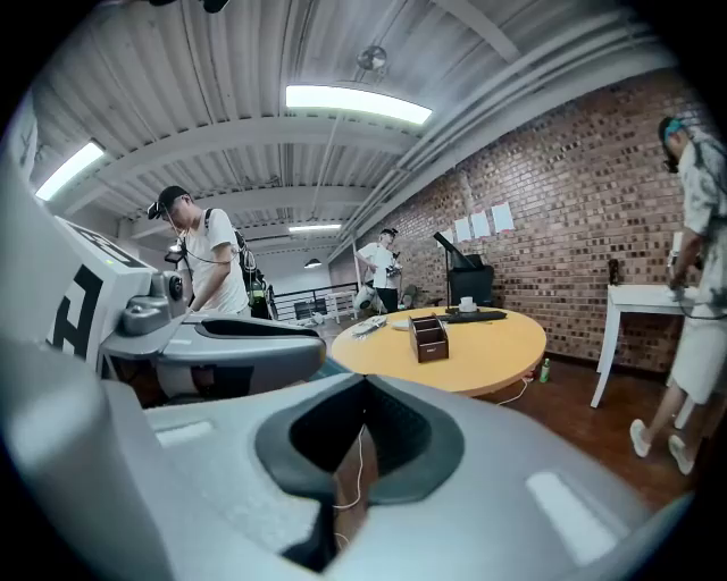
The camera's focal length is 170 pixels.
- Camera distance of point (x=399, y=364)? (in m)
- 0.53 m
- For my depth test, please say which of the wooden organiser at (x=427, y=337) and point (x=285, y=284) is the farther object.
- point (x=285, y=284)
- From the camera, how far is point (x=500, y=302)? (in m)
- 1.74 m
